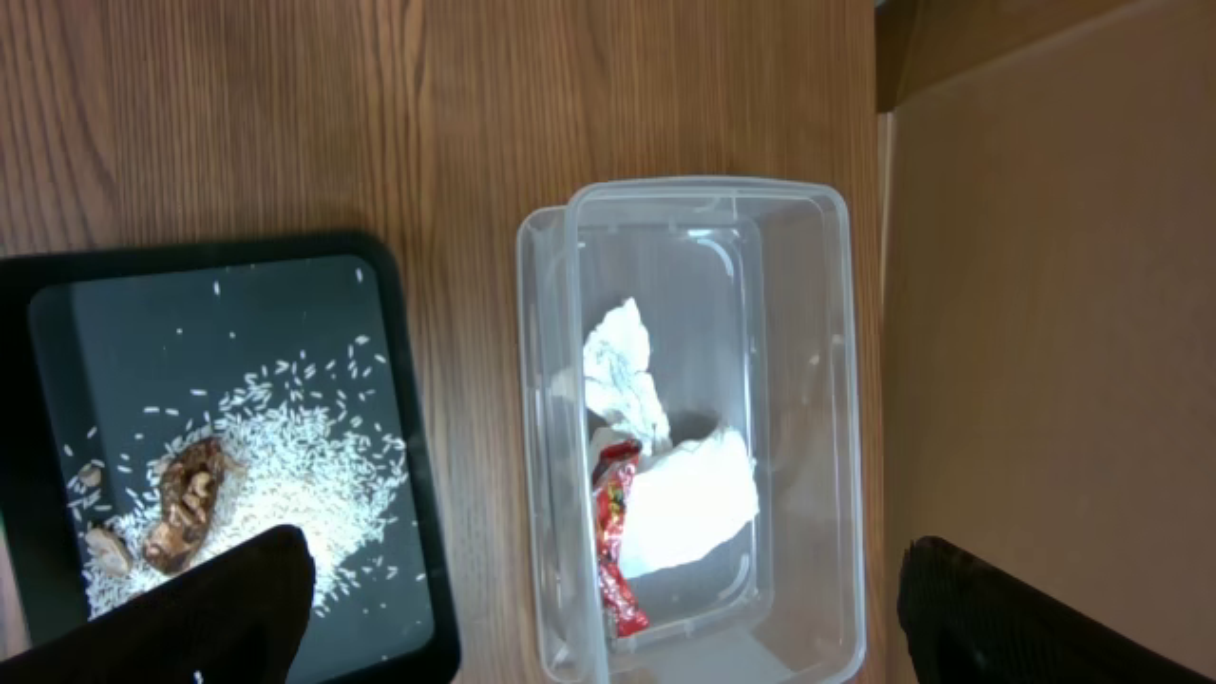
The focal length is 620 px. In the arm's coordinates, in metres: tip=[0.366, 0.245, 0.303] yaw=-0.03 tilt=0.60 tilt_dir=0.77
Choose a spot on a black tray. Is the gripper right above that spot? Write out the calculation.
Black tray: at (78, 396)
Where the gripper would land: (389, 382)
Error right in the picture ≈ -0.151 m
Error up in the picture ≈ -0.002 m
Picture right, in the arm's axes = (cos(yaw), sin(yaw)) = (cos(-0.03), sin(-0.03)) = (1.000, -0.030)
Picture up, in the arm's axes = (-sin(yaw), cos(yaw)) = (0.030, 1.000)
Move = error right × picture right + error up × picture up = -0.151 × (1.000, -0.030) + (-0.002) × (0.030, 1.000) = (-0.151, 0.003) m
New position = tip + move = (0.366, 0.245) + (-0.151, 0.003) = (0.215, 0.248) m
Distance to move = √((-0.151)² + 0.003²) = 0.151 m
Lined up (within 0.02 m)? 0.151 ≥ 0.02, so no
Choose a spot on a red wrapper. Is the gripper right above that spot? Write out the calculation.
Red wrapper: at (618, 456)
Where the gripper would land: (389, 382)
Error right in the picture ≈ 0.127 m
Error up in the picture ≈ -0.045 m
Picture right, in the arm's axes = (cos(yaw), sin(yaw)) = (cos(-0.03), sin(-0.03)) = (1.000, -0.030)
Picture up, in the arm's axes = (-sin(yaw), cos(yaw)) = (0.030, 1.000)
Move = error right × picture right + error up × picture up = 0.127 × (1.000, -0.030) + (-0.045) × (0.030, 1.000) = (0.126, -0.049) m
New position = tip + move = (0.366, 0.245) + (0.126, -0.049) = (0.492, 0.196) m
Distance to move = √(0.126² + (-0.049)²) = 0.135 m
Lined up (within 0.02 m)? 0.135 ≥ 0.02, so no
